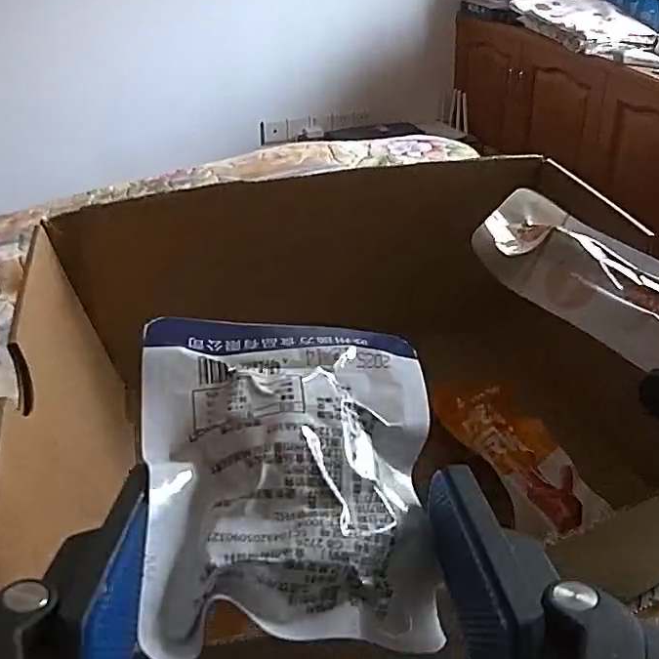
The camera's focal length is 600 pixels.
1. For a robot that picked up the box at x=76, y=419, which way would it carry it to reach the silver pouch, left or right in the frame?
right
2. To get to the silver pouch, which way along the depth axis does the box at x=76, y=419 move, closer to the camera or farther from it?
closer
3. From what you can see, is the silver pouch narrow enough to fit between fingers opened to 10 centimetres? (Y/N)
Y
